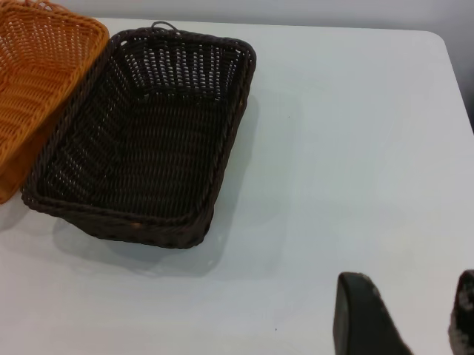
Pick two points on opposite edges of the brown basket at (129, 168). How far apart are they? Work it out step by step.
True size ≈ 20.1 cm
Edge pixels: (67, 107), (228, 157)
Size in the image = √((228 − 67)² + (157 − 107)²) = 169 px
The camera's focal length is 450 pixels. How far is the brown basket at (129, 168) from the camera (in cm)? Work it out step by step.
Distance = focal length × true size / size in the image = 450 × 20.1 / 169 = 53.5 cm
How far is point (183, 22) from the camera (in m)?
0.779
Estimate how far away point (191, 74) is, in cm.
64.4
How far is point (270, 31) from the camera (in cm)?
74.7
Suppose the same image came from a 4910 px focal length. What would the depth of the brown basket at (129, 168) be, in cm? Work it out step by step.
Distance = focal length × true size / size in the image = 4910 × 20.1 / 169 = 584.0 cm
